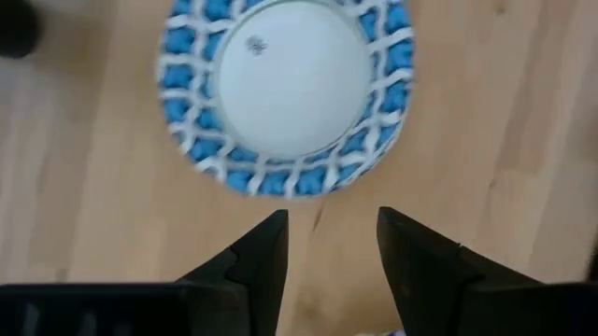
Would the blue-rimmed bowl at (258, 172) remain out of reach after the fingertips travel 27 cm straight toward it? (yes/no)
No
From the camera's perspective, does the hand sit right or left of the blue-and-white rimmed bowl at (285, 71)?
Right
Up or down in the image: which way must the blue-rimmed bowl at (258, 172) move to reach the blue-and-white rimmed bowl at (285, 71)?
Up
